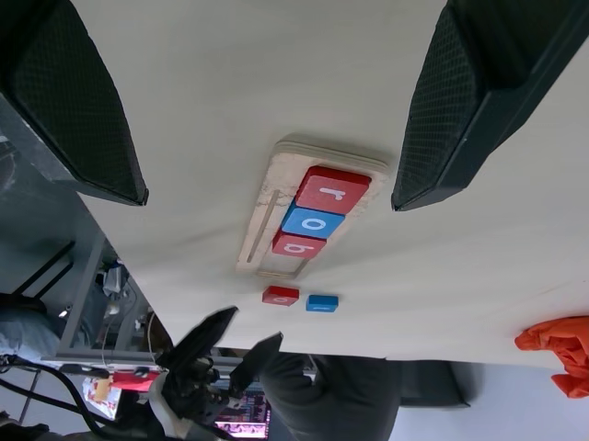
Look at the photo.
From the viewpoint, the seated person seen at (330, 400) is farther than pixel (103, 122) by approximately 79 cm.
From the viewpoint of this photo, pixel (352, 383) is 88 cm away.
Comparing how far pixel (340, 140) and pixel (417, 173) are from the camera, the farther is pixel (340, 140).
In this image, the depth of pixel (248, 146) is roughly 19 cm.
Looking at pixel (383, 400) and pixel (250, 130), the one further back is pixel (383, 400).
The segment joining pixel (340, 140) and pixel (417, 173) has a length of 10 cm.
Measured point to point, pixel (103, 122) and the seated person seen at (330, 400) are 92 cm apart.
